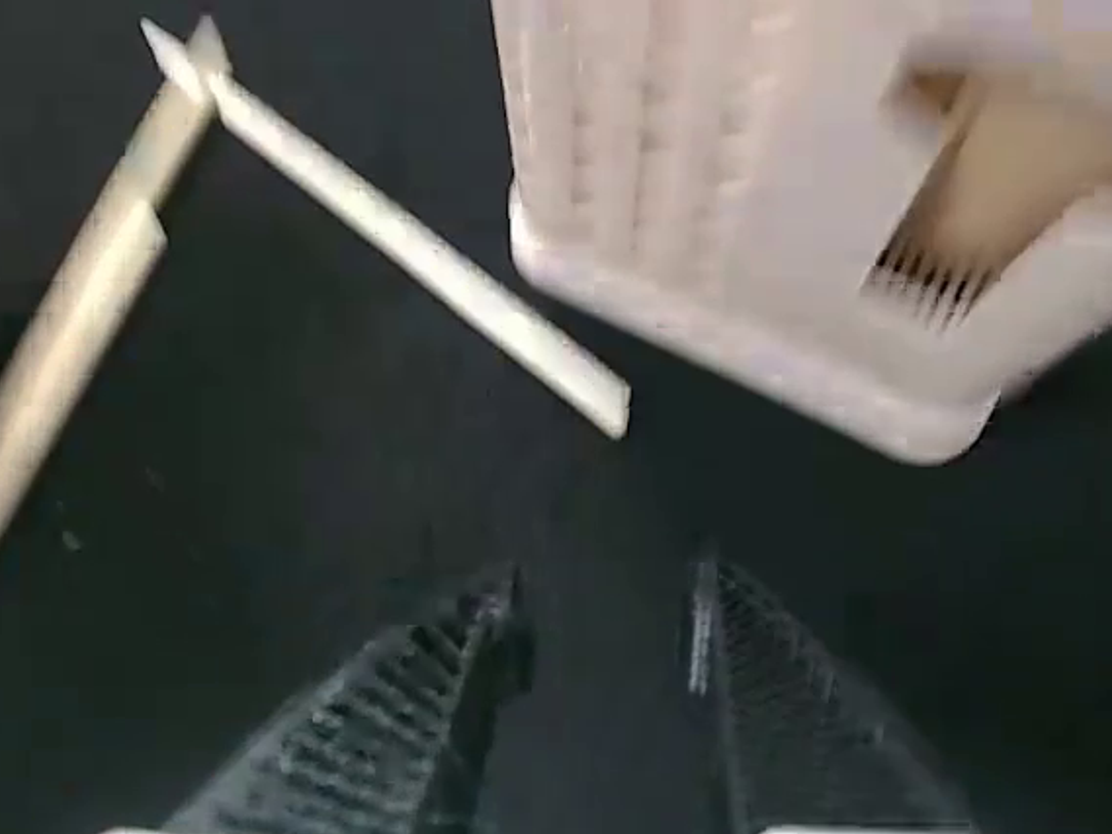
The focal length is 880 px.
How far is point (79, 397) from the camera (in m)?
0.225
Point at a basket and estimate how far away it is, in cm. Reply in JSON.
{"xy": [749, 194], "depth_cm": 18.1}
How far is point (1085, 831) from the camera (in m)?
0.201
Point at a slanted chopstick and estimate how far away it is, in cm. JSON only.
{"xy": [417, 243], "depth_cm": 23.8}
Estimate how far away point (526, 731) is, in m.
0.205
